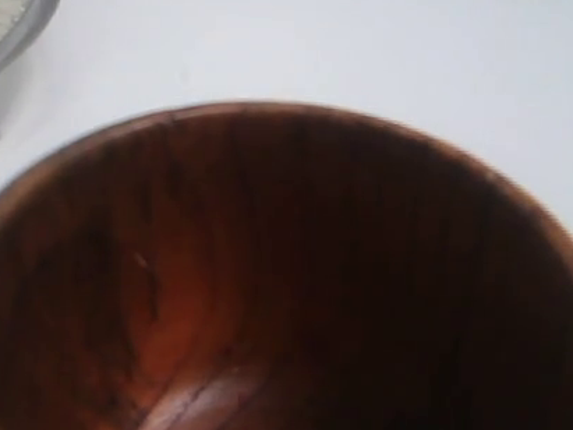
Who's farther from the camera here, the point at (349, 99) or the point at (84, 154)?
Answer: The point at (349, 99)
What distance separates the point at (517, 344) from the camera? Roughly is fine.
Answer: About 9cm
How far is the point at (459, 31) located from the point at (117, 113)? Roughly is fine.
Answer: About 15cm
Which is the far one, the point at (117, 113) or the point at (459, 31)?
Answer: The point at (459, 31)
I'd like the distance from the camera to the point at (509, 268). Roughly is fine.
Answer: About 10cm
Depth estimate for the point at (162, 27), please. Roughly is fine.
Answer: About 28cm
